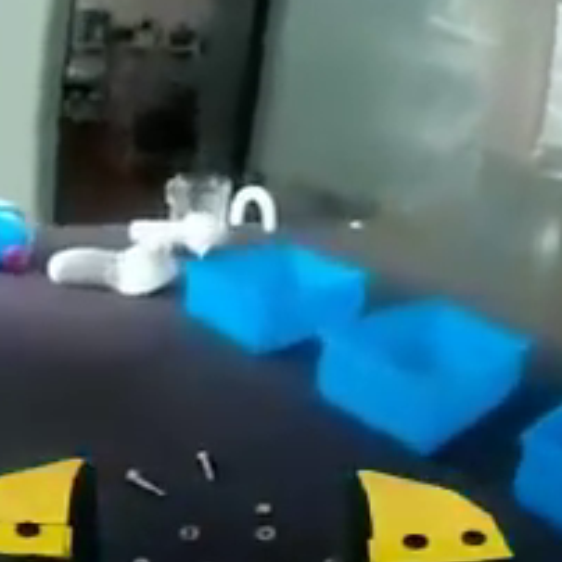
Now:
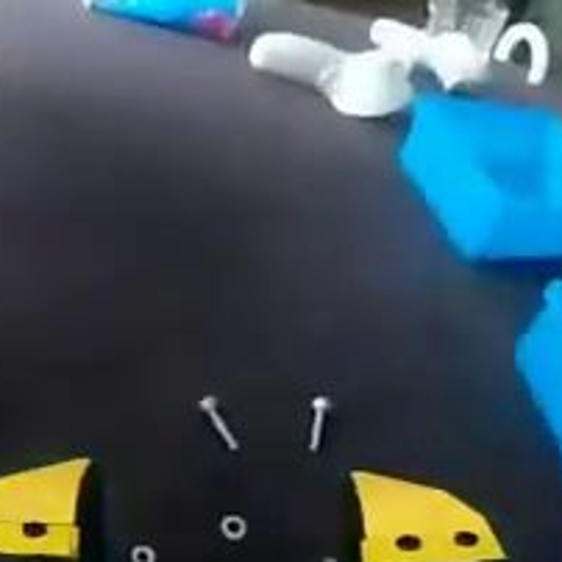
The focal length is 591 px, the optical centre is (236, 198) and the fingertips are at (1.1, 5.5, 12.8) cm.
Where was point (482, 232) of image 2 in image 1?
[263, 332]
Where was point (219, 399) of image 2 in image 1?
[139, 470]
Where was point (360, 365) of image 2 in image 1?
[216, 433]
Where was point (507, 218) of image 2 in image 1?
[278, 315]
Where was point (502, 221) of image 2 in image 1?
[274, 318]
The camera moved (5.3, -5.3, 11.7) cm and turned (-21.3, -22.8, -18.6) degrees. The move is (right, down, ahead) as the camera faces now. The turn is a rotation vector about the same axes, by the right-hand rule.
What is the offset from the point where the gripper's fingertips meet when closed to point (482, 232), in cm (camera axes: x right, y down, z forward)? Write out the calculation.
Match in image 1: (263, 332)
Lens distortion: large, but it has little effect on this depth
Corrected for the turn = (263, 332) rotated by (21.3, 22.8, 18.6) degrees = (500, 155)
Parallax in y = 155 - 232 = -77 px
Pixels from centre = 155 - 198 = -43 px
Depth = (focal length * move down - pixels from centre * move ahead) / parallax = (591 * (-5.3) - (-43) * 11.7) / (-77) = (-3132.3 - (-503.1)) / (-77) = -2629.2 / (-77) = 34.1 cm
Right of the camera ~ 15.2 cm
Down from the camera ~ 2.1 cm
From the fingertips = (right, down, depth) - fingertips = (15.2, 2.1, 34.1) - (1.1, 5.5, 12.8) = (14.1, -3.4, 21.3) cm
If I closed now, would that point be between the fingertips? no
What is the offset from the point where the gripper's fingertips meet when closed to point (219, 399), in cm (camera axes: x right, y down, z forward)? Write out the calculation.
Match in image 1: (139, 470)
Lens distortion: too large to triangulate
Depth ~ 24.0 cm
Right of the camera ~ -0.7 cm
Down from the camera ~ 8.5 cm
From the fingertips = (right, down, depth) - fingertips = (-0.7, 8.5, 24.0) - (1.1, 5.5, 12.8) = (-1.8, 3.0, 11.2) cm
If I closed now, would that point be between the fingertips? no
